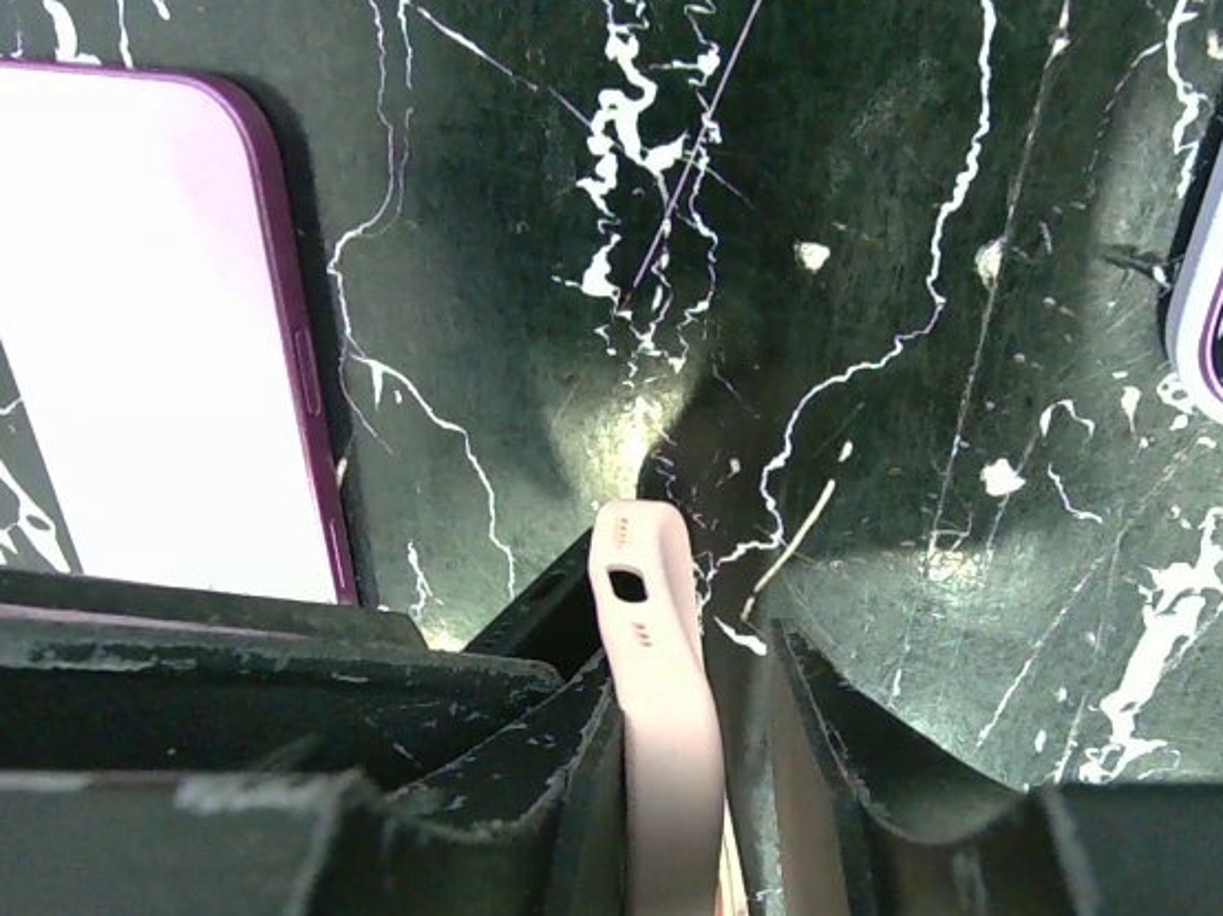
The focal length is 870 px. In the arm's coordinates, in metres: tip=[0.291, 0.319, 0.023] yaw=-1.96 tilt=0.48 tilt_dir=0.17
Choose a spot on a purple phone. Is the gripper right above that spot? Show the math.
Purple phone: at (155, 316)
Where the gripper would land: (736, 575)
Offset right in the image ≈ -0.114 m
Offset up in the image ≈ 0.047 m
Image right, in the arm's axes = (cos(yaw), sin(yaw)) = (cos(-1.96), sin(-1.96)) = (-0.379, -0.925)
Image up, in the arm's axes = (-sin(yaw), cos(yaw)) = (0.925, -0.379)
Move = offset right × image right + offset up × image up = -0.114 × (-0.379, -0.925) + 0.047 × (0.925, -0.379) = (0.087, 0.088) m
New position = tip + move = (0.291, 0.319) + (0.087, 0.088) = (0.378, 0.407) m
Distance to move = √(0.087² + 0.088²) = 0.124 m
Lined up (within 0.02 m)? 0.124 ≥ 0.02, so no
